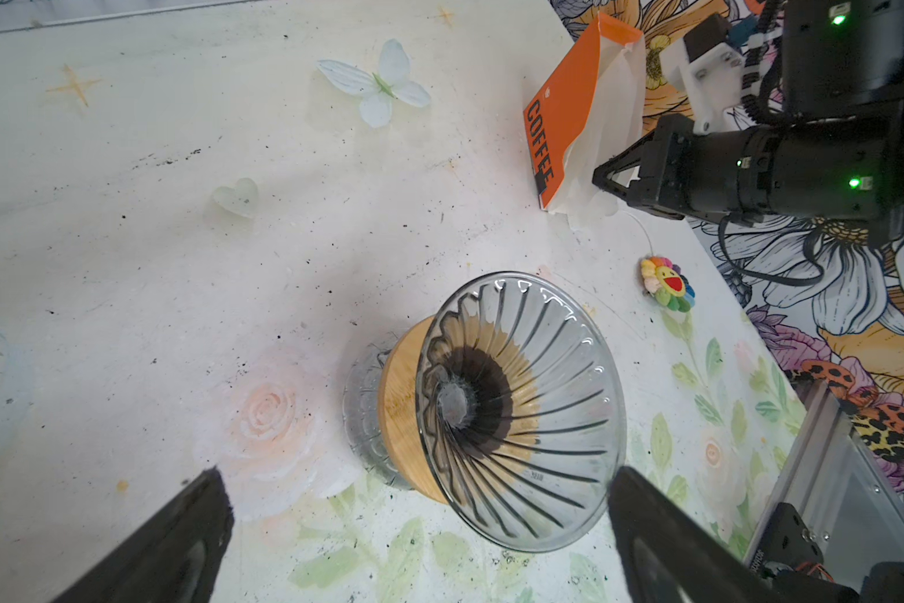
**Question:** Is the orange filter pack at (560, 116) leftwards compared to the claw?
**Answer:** no

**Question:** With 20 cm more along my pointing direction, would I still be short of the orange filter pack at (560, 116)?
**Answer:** yes

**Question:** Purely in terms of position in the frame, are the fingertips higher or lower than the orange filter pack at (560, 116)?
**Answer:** lower

